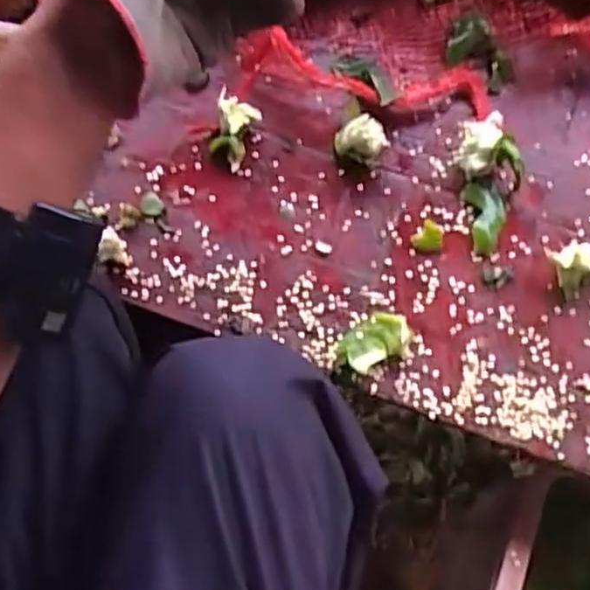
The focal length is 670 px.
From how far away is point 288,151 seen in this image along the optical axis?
1.686 ft

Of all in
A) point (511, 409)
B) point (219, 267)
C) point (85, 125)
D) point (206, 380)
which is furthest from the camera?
point (219, 267)

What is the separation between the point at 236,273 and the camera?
0.483 metres

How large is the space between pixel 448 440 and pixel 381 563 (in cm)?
15.4

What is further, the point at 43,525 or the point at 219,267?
the point at 219,267

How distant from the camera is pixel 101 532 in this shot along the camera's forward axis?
395mm

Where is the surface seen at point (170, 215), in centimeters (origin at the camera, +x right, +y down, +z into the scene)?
(-9.2, -5.9, 49.8)

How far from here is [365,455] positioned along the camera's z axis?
40.4 cm

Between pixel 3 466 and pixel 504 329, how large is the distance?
32.3 centimetres

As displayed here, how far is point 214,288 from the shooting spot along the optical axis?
1.575 ft

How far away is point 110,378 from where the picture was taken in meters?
0.410

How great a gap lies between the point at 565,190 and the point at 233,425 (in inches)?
11.83

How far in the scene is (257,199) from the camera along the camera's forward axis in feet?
1.645

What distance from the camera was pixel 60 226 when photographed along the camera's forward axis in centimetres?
32.2

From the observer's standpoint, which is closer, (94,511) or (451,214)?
(94,511)

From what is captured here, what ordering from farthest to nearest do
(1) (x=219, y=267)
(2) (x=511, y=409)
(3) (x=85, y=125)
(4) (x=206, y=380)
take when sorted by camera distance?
(1) (x=219, y=267) > (2) (x=511, y=409) > (4) (x=206, y=380) > (3) (x=85, y=125)

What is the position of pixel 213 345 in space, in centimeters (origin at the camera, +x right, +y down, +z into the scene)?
(-4.9, 3.0, 40.1)

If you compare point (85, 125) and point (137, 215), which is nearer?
point (85, 125)

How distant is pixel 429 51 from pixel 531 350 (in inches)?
9.79

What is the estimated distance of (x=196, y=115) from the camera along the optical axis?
0.548 m

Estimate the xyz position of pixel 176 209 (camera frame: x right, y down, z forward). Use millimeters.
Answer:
(-89, -64, 501)

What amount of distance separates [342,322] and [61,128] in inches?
8.74

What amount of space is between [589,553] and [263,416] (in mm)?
289
